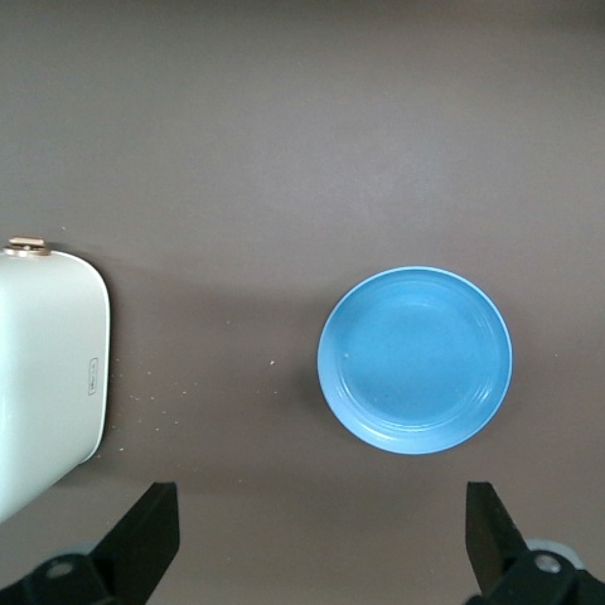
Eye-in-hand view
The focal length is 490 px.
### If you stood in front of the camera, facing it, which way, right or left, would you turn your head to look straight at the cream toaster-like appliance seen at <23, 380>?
right

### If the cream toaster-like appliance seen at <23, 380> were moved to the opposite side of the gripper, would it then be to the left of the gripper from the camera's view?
no

